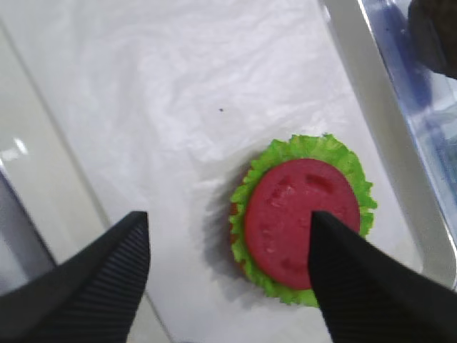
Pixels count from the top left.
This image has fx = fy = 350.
1. Give the pixel coordinates of a red tomato slice.
(x=300, y=214)
